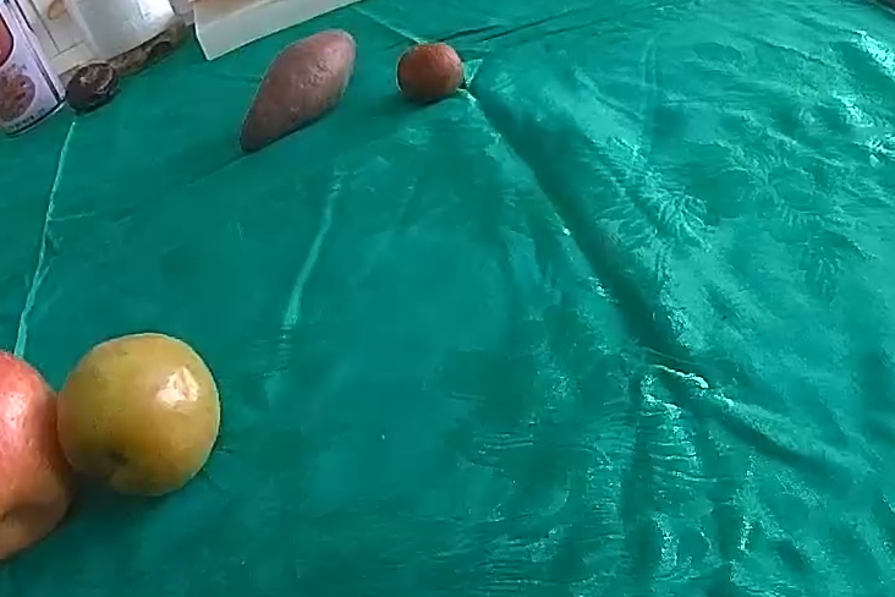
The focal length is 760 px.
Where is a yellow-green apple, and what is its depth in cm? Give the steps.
Pixel: (142, 412)
Endpoints: (138, 333), (138, 496)
Size in pixels = 496 − 333 = 163 px
Actual size ≈ 4.8 cm
Distance from the camera = focal length × actual size ÷ size in pixels = 760 × 4.8 ÷ 163 = 22.4 cm
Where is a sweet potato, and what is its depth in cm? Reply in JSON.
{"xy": [296, 89], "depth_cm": 35.8}
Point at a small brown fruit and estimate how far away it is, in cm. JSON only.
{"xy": [430, 72], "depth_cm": 34.2}
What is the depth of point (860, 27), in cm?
31.1
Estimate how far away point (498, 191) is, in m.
0.285
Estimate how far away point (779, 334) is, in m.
0.204
